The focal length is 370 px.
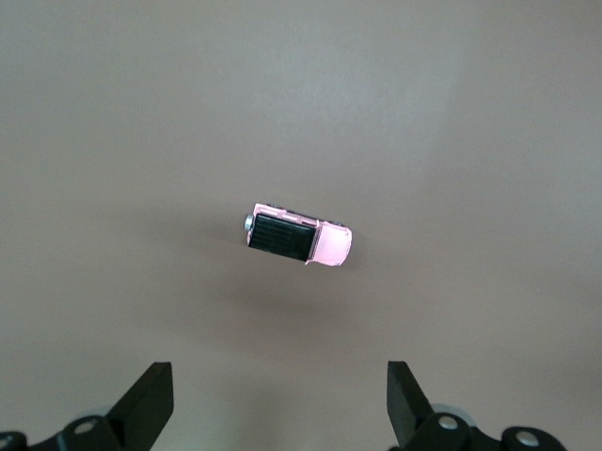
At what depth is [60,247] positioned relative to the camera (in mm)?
466

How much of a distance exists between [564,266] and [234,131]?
0.469 metres

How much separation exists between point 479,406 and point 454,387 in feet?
0.165

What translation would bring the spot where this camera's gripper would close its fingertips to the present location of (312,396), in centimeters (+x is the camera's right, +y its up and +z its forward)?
(2.3, -17.5, 35.3)

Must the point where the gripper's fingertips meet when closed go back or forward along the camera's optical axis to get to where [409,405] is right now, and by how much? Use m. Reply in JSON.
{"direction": "back", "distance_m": 0.050}

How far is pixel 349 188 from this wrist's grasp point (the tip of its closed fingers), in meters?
0.324

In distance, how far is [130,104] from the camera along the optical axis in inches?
17.04

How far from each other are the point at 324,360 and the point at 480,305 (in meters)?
0.227

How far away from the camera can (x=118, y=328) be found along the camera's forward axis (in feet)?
1.608

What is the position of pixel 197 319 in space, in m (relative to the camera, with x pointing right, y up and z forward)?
(-0.144, -0.122, 0.490)

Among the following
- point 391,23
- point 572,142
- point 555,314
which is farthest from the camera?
point 555,314

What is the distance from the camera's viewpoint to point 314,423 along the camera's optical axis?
52.6 cm

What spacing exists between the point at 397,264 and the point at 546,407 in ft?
1.051

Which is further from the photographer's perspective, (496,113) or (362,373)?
(362,373)

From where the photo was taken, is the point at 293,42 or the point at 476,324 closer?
the point at 293,42

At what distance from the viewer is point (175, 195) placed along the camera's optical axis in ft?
1.497

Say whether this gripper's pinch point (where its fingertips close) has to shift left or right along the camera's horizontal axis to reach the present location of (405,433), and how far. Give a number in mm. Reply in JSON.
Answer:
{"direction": "right", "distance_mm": 44}

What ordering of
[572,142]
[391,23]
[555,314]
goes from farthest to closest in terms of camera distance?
[555,314], [572,142], [391,23]

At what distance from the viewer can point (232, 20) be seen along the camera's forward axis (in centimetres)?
41.7

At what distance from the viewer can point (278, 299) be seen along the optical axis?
48.7cm

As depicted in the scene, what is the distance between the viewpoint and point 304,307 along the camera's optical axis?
490 millimetres

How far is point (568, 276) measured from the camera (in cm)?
48.9

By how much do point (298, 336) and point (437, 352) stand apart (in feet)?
0.645

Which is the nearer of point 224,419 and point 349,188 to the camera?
point 349,188

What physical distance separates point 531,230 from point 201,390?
1.637 ft

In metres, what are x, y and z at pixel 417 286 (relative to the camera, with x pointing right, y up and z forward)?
(0.152, -0.076, 0.487)

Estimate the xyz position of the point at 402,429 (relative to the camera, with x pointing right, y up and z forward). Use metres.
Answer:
(0.034, -0.070, 0.127)
